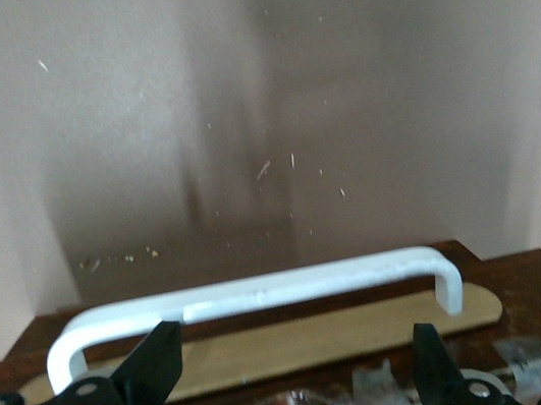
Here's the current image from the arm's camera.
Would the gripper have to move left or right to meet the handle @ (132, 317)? left
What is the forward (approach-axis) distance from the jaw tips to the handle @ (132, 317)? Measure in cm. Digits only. 2.8
